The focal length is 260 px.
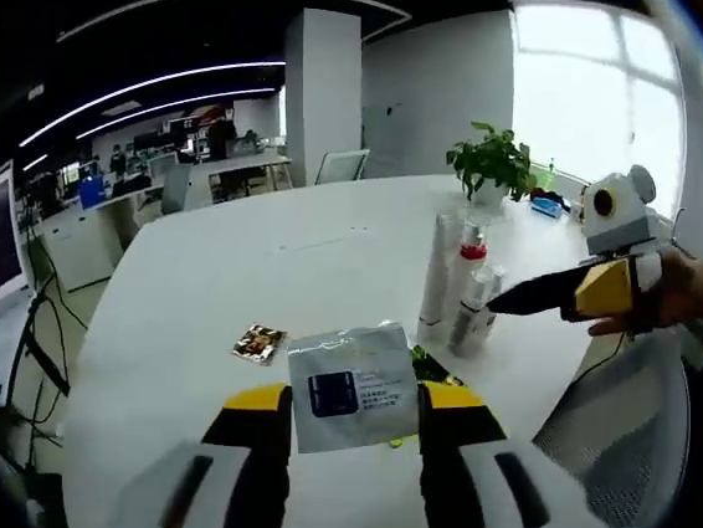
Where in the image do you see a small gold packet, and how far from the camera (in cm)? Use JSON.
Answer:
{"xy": [260, 341], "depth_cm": 35.1}

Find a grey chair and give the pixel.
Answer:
[624, 429]

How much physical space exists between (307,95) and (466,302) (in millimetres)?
2867

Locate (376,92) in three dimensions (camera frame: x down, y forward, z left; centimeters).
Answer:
(-245.6, 317.7, -37.2)

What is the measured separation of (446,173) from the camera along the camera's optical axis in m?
2.725

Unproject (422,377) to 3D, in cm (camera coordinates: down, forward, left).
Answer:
(13.9, 29.4, -8.8)

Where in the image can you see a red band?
[472,251]

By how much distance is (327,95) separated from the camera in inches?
97.72

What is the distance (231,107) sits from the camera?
4.726m

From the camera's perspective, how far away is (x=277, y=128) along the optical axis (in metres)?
5.369

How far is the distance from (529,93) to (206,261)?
8.976 ft

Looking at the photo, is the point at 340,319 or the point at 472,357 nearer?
the point at 472,357

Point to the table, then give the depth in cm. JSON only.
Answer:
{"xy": [257, 268], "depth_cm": 52.8}

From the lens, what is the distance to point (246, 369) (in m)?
0.305

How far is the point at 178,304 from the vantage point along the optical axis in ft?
1.361

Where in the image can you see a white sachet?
[353,398]

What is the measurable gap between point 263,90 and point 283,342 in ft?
20.933

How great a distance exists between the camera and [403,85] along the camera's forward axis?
277.6 centimetres

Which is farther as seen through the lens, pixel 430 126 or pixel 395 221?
pixel 430 126

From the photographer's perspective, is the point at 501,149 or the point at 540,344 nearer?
the point at 540,344

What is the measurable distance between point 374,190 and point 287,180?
238.0 centimetres

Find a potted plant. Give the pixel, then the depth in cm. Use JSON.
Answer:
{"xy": [493, 163], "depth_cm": 82.1}

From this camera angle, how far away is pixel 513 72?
1629 mm
